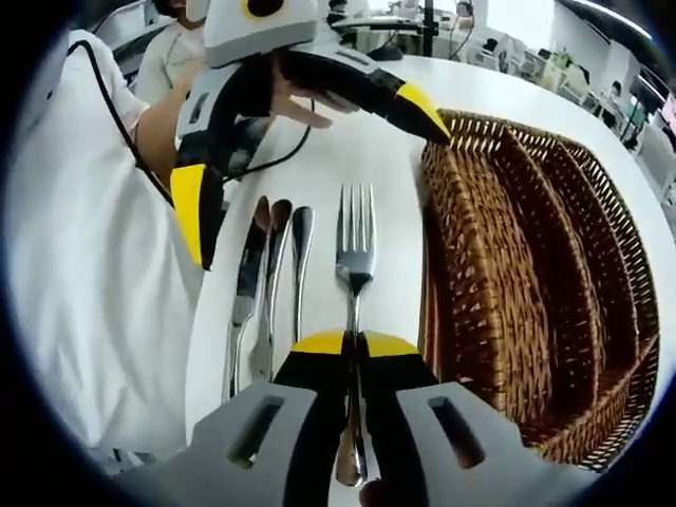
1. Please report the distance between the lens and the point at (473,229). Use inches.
4.1 inches
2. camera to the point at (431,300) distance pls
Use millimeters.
133 millimeters
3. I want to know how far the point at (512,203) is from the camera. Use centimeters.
15.8 centimeters
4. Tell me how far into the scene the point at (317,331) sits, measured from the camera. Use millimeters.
129 millimeters
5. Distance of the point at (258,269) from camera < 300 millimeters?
yes
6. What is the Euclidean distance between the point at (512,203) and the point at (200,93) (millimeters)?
255 millimeters
